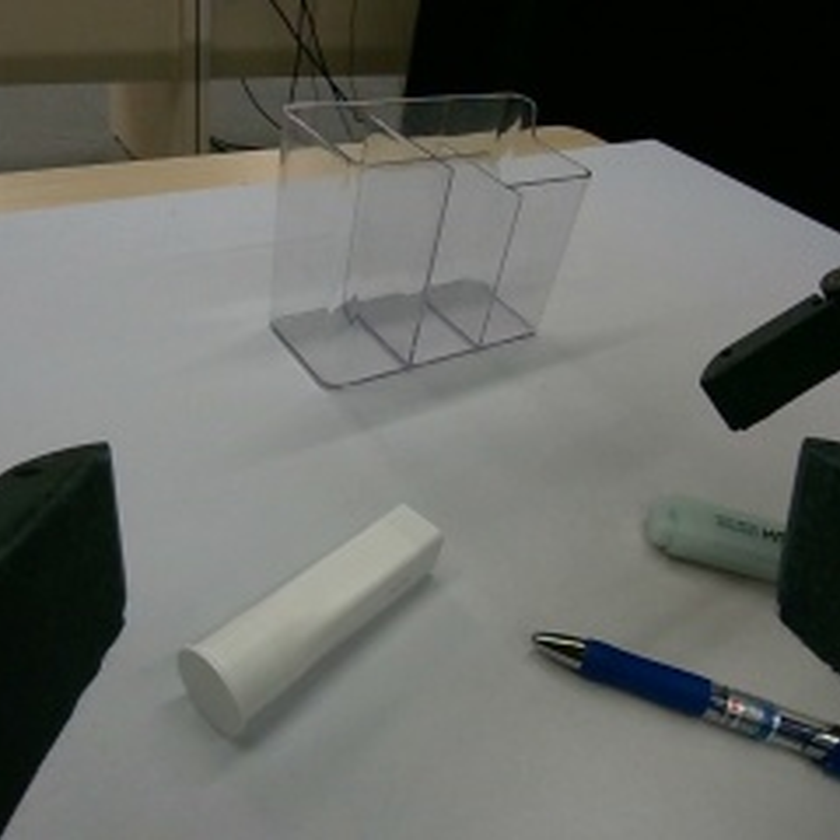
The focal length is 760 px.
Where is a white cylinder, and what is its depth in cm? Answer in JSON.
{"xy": [250, 659], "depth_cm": 19.9}
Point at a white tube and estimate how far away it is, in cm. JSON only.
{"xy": [705, 533], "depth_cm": 27.6}
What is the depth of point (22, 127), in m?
2.108
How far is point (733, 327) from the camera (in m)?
0.433
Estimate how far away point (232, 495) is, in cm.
27.4
